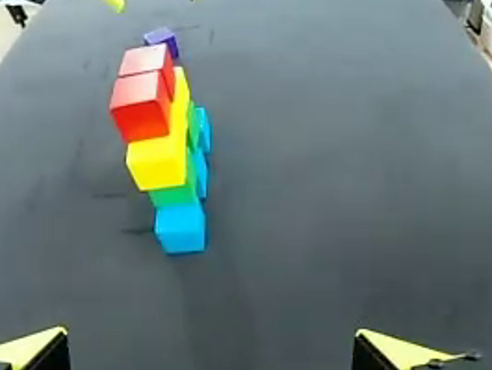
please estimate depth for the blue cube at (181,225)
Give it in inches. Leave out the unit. 10.6
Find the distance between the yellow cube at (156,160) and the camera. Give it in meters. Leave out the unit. 0.232
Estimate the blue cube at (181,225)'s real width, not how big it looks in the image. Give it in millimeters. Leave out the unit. 35
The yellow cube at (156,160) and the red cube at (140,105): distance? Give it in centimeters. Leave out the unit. 3.5
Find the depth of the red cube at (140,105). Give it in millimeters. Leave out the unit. 219
